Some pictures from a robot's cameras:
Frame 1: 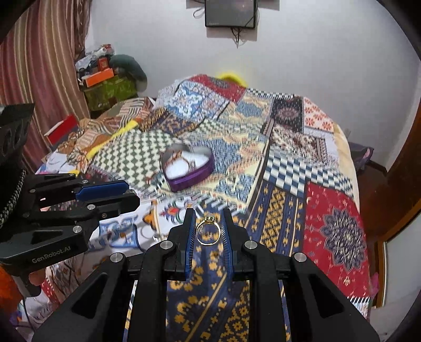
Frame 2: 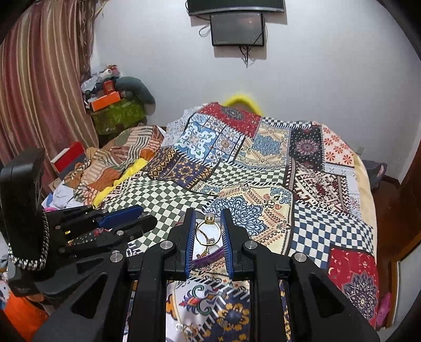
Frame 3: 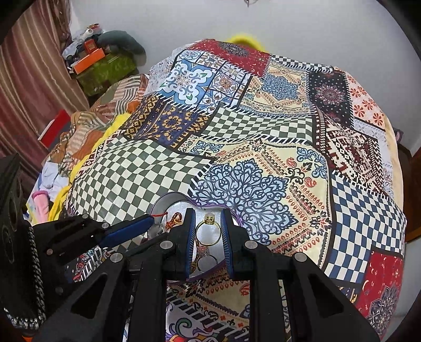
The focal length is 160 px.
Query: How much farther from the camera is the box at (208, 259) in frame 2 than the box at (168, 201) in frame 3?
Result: 0.048m.
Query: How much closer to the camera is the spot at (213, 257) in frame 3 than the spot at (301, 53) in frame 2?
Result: 0.644m.
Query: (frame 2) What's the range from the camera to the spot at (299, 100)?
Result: Around 1.031m.
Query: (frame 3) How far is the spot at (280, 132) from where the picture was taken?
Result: Around 0.234m.
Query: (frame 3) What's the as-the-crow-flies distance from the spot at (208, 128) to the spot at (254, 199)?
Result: Around 0.188m.
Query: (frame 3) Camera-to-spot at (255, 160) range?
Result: Around 0.213m.
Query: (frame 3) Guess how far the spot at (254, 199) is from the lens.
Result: Around 0.178m.
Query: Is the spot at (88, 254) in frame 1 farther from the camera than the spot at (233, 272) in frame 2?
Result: Yes.
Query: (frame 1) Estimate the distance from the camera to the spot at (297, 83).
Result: Around 1.024m.
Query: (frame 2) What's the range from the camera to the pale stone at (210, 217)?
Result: Around 0.284m.
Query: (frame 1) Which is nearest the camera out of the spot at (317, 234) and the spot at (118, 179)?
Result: The spot at (317, 234).
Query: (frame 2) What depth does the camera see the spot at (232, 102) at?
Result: Around 1.253m.
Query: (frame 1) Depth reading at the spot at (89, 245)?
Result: Around 0.163m.
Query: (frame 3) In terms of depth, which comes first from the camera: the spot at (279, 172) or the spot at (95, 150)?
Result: The spot at (279, 172).
